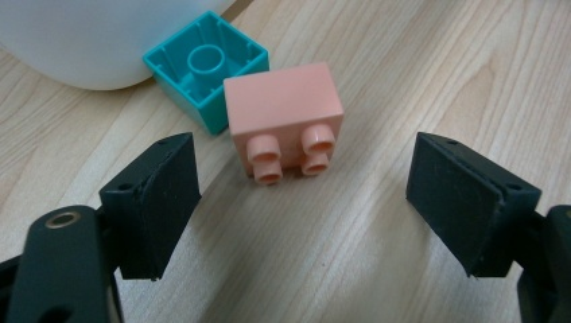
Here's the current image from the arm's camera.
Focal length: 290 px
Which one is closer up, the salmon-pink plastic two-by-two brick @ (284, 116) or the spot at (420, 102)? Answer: salmon-pink plastic two-by-two brick @ (284, 116)
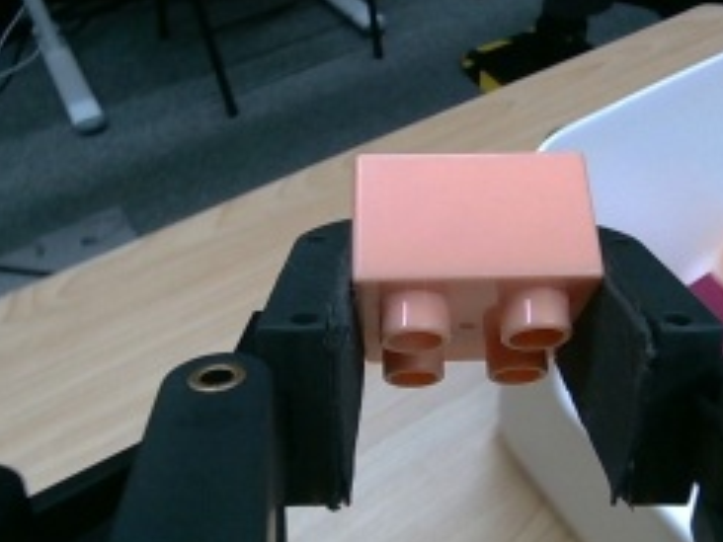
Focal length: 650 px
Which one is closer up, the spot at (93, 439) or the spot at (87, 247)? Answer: spot at (93, 439)
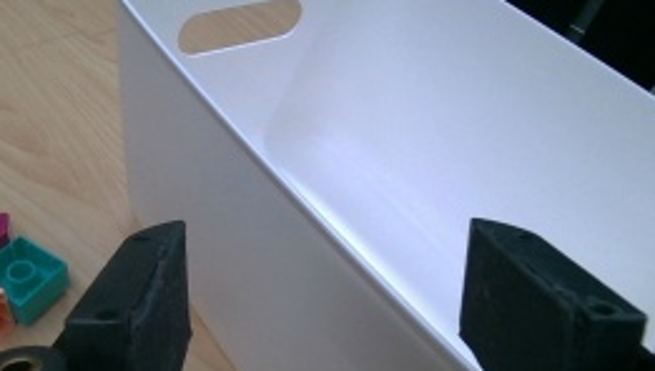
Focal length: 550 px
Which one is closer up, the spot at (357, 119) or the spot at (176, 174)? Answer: spot at (176, 174)
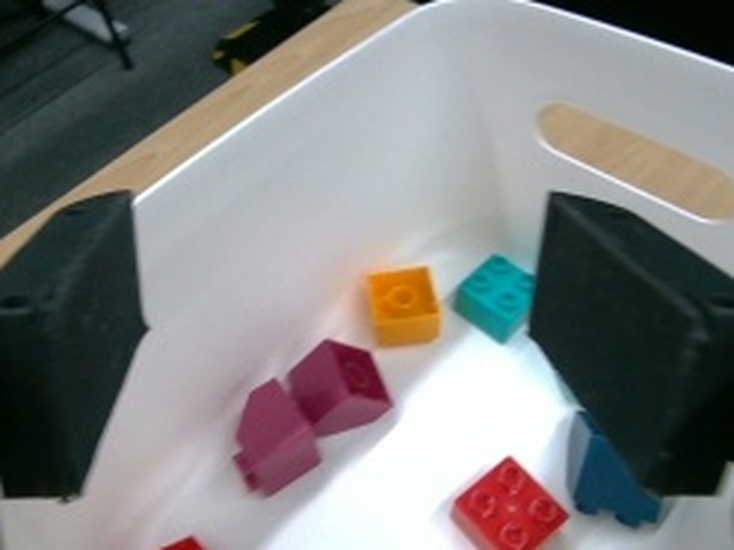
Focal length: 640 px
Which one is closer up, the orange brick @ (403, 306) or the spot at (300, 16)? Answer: orange brick @ (403, 306)
